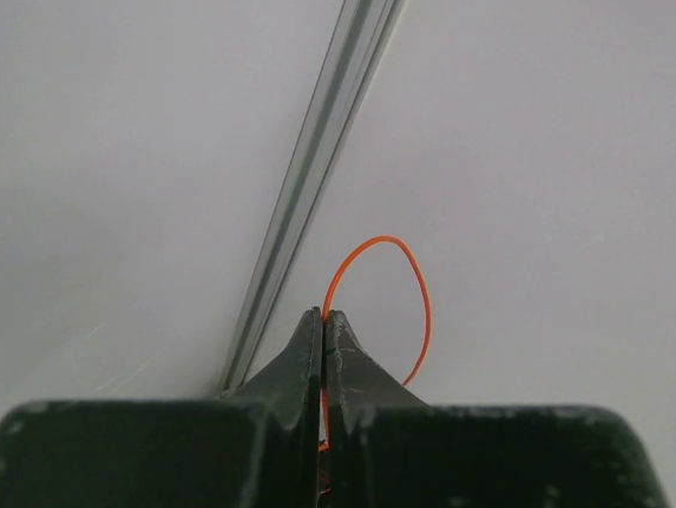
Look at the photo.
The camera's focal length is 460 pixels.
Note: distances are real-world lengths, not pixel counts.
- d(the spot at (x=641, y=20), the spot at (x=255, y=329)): 46.1 cm
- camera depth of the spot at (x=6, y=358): 23.1 cm
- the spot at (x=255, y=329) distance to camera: 56.2 cm
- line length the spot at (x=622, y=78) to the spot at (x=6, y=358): 38.7 cm
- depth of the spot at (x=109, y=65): 18.5 cm
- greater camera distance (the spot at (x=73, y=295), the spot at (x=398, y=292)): the spot at (x=398, y=292)
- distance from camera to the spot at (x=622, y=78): 28.7 cm
